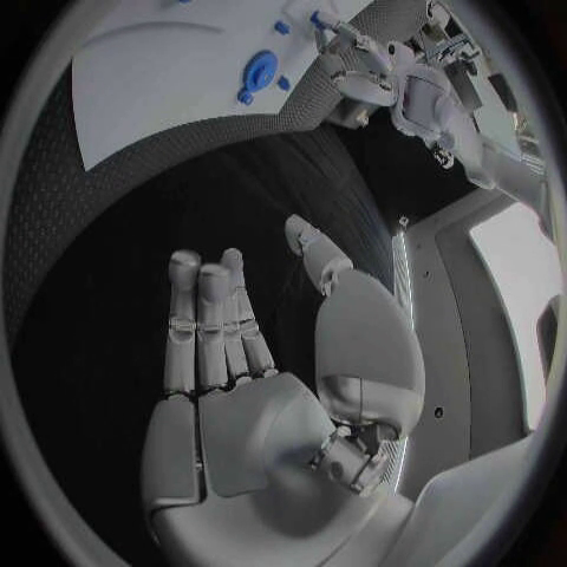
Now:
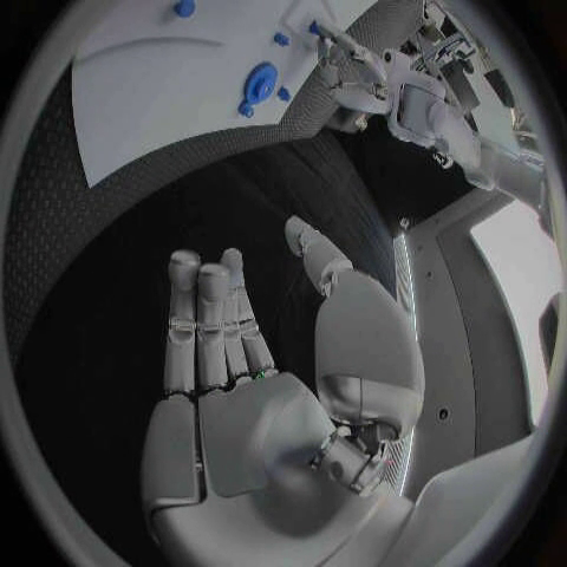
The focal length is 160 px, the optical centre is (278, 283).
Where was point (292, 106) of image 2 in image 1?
[292, 97]
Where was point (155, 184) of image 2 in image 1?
[152, 170]
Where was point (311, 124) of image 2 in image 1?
[311, 116]
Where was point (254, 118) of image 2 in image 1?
[253, 106]
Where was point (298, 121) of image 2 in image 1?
[298, 112]
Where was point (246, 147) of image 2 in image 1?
[245, 136]
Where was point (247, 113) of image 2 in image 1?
[246, 101]
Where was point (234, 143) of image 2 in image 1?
[233, 132]
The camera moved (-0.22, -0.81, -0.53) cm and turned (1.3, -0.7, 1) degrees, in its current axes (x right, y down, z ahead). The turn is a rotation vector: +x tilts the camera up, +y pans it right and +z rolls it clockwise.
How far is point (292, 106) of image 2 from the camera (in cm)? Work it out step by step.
Match in image 1: (292, 97)
Lens distortion: too large to triangulate
Depth by eye ~ 30.4 cm
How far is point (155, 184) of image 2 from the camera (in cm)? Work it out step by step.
Match in image 1: (152, 170)
Lens distortion: too large to triangulate
Depth by eye ~ 18.0 cm
